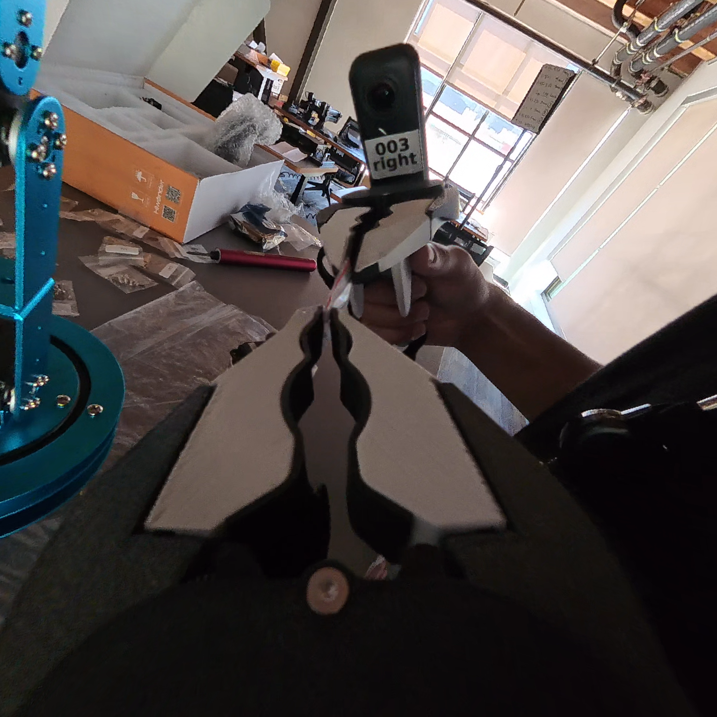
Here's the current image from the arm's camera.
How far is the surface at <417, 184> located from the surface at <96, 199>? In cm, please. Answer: Straight line: 41.0 cm.
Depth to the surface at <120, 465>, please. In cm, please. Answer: Roughly 7.2 cm.
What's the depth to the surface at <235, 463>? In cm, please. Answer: Around 7.3 cm.
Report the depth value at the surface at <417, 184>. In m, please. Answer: About 0.263 m.
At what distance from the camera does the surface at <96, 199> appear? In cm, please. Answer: It's about 43.6 cm away.
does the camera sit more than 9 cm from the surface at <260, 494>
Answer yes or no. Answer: no
